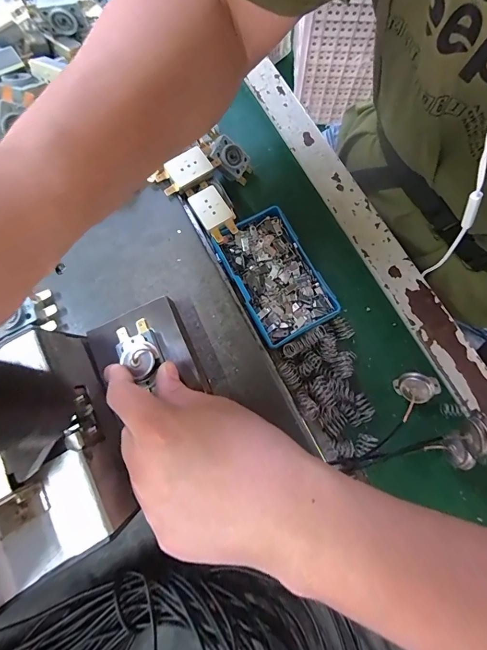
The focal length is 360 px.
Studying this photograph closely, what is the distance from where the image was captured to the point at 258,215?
1.055 feet

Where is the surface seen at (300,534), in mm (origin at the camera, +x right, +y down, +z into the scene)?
(26, 90, 177)

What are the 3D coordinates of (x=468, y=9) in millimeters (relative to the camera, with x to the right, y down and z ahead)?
(126, -177, 169)

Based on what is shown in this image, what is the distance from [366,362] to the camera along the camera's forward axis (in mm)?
329

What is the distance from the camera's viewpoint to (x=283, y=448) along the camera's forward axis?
7.58 inches

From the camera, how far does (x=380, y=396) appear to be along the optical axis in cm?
32.5

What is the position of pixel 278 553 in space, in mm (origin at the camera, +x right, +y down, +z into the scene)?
(17, 100, 183)

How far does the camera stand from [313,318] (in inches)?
12.54

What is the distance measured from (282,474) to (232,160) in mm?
275

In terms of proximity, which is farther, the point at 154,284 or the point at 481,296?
the point at 481,296

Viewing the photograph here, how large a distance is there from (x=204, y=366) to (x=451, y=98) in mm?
270

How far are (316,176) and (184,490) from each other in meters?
0.30

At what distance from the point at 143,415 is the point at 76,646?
166 millimetres

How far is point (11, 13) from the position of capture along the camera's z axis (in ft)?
0.91

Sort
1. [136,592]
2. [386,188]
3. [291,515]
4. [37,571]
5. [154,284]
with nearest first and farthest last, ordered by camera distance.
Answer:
[291,515] → [37,571] → [136,592] → [154,284] → [386,188]

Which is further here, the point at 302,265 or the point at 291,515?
the point at 302,265

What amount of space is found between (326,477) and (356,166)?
31.5cm

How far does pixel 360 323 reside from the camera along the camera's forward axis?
0.33m

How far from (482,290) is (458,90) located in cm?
19.9

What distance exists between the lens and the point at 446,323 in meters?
0.32

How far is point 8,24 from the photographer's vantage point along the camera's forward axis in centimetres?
27.8

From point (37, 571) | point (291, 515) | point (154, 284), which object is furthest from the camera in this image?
point (154, 284)

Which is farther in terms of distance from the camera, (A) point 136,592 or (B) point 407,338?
(B) point 407,338
